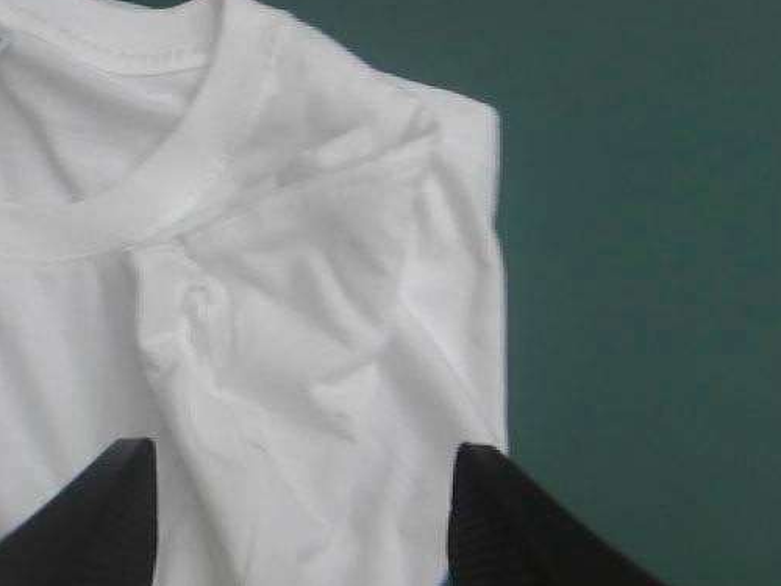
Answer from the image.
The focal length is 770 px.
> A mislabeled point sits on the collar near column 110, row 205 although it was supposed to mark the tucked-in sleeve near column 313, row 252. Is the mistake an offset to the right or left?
left
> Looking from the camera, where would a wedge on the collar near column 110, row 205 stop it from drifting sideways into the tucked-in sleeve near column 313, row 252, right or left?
right
